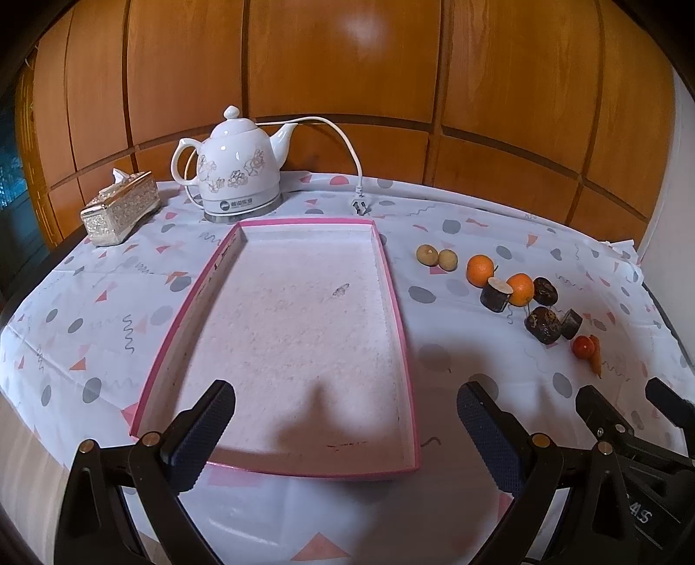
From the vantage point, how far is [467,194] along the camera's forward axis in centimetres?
49.4

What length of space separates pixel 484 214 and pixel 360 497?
20.43 inches

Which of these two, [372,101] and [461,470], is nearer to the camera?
[461,470]

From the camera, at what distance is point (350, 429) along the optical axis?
17.0 cm

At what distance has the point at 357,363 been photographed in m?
0.211

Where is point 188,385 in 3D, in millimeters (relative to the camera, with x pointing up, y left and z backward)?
(-68, 127, -184)

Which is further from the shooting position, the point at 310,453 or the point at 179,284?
the point at 179,284

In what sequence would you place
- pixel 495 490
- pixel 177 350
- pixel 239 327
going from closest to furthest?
pixel 495 490 → pixel 177 350 → pixel 239 327

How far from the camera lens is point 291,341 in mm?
225

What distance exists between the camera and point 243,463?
14.5 cm

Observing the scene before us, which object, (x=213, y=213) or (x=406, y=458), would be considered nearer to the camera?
(x=406, y=458)

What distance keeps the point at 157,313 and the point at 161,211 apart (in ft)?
1.215

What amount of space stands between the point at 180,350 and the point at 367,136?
478 millimetres

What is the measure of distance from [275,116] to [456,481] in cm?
61.7

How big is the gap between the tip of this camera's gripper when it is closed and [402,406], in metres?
0.067

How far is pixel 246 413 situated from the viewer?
0.174 metres

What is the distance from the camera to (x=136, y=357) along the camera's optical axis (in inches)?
7.93

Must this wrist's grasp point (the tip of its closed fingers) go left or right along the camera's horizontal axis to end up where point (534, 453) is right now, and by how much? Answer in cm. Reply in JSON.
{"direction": "right", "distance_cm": 5.6}

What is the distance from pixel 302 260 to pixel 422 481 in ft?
0.864

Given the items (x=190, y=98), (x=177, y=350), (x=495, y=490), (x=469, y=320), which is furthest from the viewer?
(x=190, y=98)

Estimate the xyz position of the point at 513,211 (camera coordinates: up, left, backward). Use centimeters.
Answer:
(20.1, -37.1, -48.0)

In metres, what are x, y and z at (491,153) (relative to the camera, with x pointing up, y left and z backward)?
(0.303, -0.299, -0.423)

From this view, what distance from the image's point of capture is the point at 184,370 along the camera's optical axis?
0.194m

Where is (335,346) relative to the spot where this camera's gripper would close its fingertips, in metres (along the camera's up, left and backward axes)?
(-0.002, 0.008, -0.093)

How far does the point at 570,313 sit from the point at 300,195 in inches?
19.30

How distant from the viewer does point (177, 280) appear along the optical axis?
0.290m

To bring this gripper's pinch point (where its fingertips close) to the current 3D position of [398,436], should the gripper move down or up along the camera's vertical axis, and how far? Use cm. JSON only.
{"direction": "down", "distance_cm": 5.8}
